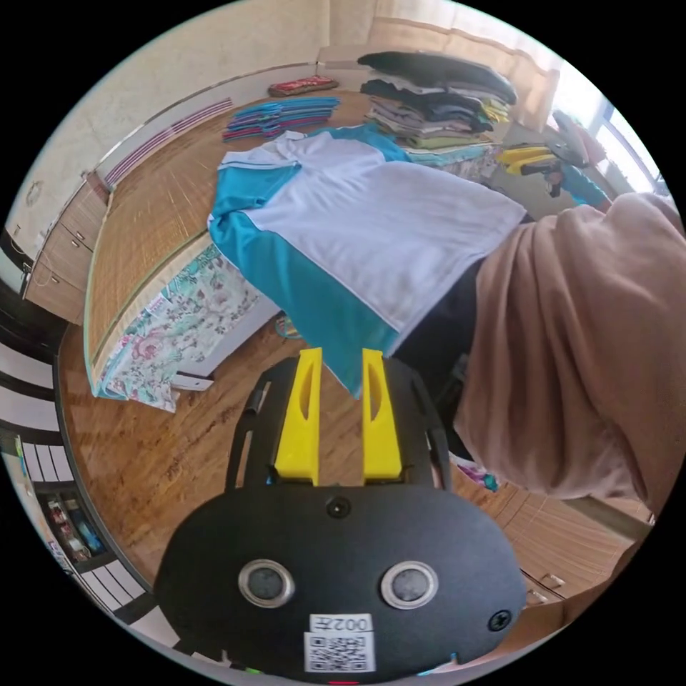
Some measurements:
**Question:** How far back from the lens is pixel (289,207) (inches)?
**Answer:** 13.1 inches

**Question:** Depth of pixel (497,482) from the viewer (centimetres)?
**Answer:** 25.8 centimetres

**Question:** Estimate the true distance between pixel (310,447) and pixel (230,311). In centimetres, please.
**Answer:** 58.5 centimetres

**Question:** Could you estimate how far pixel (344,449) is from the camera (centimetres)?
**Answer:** 76.5 centimetres

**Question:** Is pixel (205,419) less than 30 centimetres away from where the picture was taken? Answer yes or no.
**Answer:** No

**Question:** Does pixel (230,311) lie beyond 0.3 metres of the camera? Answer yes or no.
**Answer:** Yes

